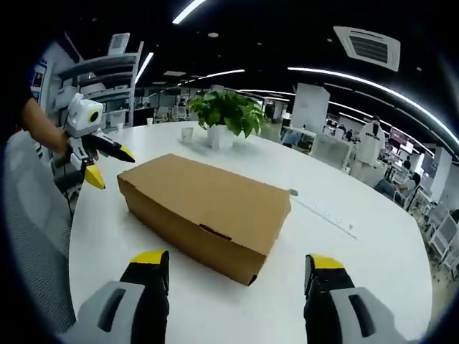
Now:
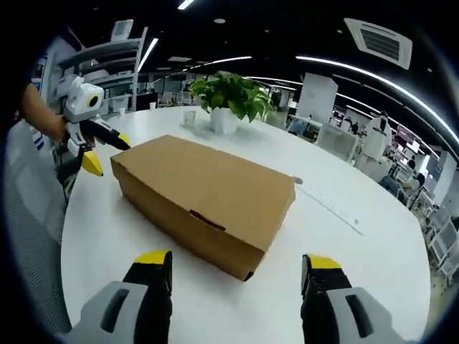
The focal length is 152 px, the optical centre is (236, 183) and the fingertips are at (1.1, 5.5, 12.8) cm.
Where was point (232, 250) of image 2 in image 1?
[235, 257]
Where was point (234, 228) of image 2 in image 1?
[238, 237]
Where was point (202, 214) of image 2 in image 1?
[211, 227]
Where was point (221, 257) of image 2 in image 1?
[225, 264]
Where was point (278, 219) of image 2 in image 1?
[276, 229]
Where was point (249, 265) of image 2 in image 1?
[251, 271]
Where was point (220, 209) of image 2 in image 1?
[223, 223]
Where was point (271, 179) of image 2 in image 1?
[268, 194]
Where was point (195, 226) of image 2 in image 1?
[202, 237]
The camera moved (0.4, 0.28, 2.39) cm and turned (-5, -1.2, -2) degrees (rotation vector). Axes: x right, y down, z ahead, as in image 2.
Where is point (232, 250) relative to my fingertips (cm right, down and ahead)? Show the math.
Match in image 1: (235, 257)
Lens distortion: small
With the camera's turn undone = (235, 257) rotated by (5, 1.2, 2) degrees = (236, 241)
Parallax in y = 241 - 250 = -9 px, too small to triangulate
Depth by eye ≈ 13.9 cm
Right of the camera ≈ -0.4 cm
Down from the camera ≈ 6.5 cm
Offset = (right, down, depth) - fingertips = (-0.4, 6.5, 13.9) - (1.1, 5.5, 12.8) = (-1.5, 1.0, 1.1) cm
Between the fingers? maybe
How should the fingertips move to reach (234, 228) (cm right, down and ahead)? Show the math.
Match in image 1: (238, 237)
Lens distortion: small
With the camera's turn undone = (238, 237) rotated by (5, 1.2, 2) degrees = (239, 223)
Parallax in x = 239 - 234 = 5 px, too small to triangulate
Depth by eye ≈ 13.4 cm
Right of the camera = (x - centre x) × depth / focal length = (234 - 236) × 13.4 / 152 = -0.2 cm
Down from the camera = (y - centre y) × depth / focal length = (228 - 183) × 13.4 / 152 = 4.0 cm
Offset = (right, down, depth) - fingertips = (-0.2, 4.0, 13.4) - (1.1, 5.5, 12.8) = (-1.3, -1.5, 0.6) cm
Between the fingers? maybe
